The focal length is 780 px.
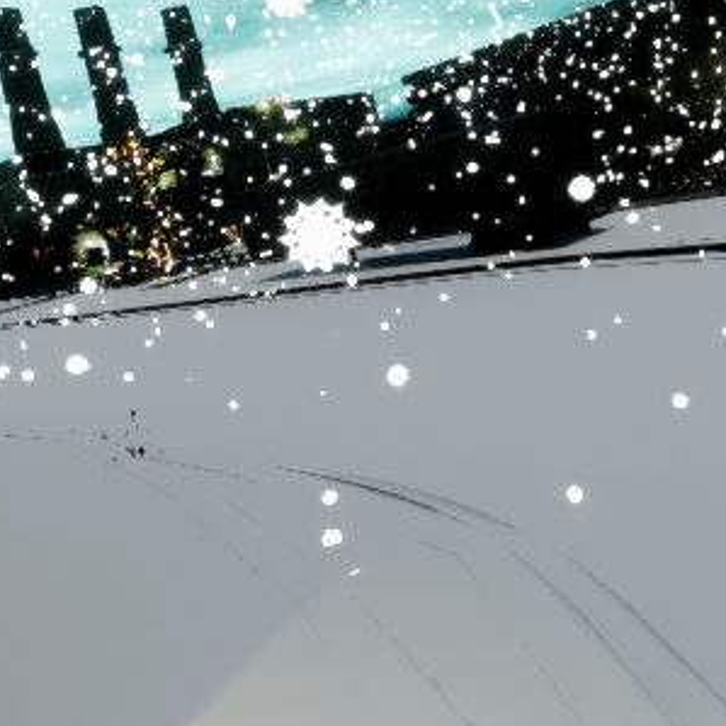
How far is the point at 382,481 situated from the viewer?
799 cm

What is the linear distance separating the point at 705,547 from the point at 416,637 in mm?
2135

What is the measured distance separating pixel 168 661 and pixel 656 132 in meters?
31.0

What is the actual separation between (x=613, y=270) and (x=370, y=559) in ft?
39.7

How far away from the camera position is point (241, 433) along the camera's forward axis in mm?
11496

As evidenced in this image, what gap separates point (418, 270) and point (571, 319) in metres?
9.70

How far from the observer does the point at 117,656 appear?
19.0 feet

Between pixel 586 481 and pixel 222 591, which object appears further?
pixel 586 481

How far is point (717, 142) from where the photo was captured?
34990mm

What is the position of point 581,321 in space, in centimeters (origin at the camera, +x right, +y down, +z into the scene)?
(366, -71, 1264)

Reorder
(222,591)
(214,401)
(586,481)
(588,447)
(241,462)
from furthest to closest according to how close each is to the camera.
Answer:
(214,401)
(241,462)
(588,447)
(586,481)
(222,591)

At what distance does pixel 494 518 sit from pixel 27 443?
9228 millimetres

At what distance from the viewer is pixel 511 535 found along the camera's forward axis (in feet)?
20.4

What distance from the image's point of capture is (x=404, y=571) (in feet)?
18.9

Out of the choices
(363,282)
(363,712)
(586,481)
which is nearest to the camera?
(363,712)

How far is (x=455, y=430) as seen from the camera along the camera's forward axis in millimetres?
9139

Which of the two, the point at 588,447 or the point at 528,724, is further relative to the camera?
the point at 588,447

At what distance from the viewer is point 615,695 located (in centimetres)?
392

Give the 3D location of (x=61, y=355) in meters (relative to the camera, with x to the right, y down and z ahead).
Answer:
(-9.40, -0.41, 25.88)

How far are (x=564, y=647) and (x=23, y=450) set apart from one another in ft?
34.6

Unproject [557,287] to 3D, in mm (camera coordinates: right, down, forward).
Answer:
(4154, -1624, 16093)

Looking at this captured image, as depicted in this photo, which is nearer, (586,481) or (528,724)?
(528,724)

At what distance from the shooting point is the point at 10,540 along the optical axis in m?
8.81
